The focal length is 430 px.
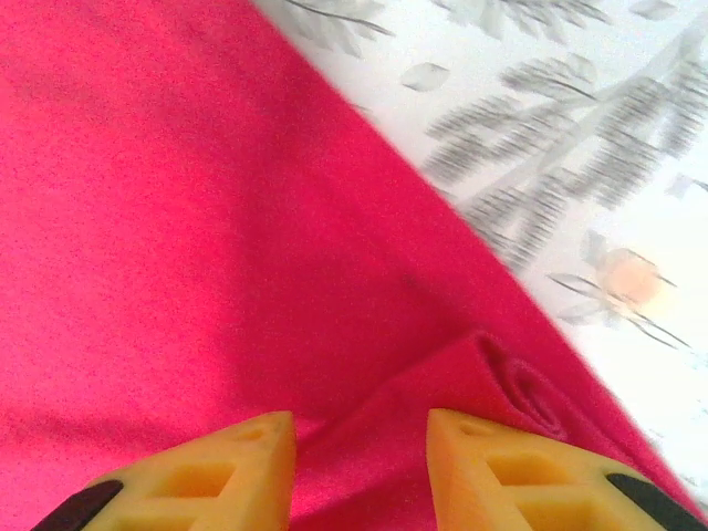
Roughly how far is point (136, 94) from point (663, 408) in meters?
0.14

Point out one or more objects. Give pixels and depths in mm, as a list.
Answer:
- red cloth [199, 220]: 99 mm

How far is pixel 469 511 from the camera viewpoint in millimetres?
63

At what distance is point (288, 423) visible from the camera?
0.09 meters

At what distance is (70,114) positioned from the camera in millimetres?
99

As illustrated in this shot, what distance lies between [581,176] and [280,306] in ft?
0.24

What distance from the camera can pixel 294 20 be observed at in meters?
0.09

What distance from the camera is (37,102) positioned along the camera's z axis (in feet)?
0.33

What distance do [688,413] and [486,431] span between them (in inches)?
2.06

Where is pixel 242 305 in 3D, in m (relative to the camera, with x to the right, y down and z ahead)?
(-0.026, 0.009, 0.100)

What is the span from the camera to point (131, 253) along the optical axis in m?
0.10

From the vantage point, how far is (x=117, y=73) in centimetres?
9.7

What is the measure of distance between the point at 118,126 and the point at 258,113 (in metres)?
0.03

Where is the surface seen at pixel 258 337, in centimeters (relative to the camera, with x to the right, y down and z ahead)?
(-2.3, 1.7, 10.0)

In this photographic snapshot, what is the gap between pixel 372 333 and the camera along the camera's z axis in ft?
0.32
